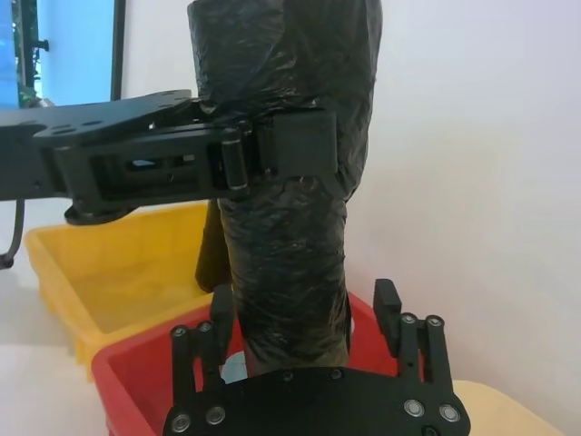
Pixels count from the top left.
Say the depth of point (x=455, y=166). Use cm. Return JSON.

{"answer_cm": 34.9}

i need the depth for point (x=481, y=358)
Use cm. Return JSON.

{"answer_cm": 36.0}

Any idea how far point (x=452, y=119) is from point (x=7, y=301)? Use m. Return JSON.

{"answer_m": 0.473}

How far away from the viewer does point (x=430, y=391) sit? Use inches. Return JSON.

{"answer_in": 4.1}

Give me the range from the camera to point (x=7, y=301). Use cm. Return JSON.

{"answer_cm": 35.3}

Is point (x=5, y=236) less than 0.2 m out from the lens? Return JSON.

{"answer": false}

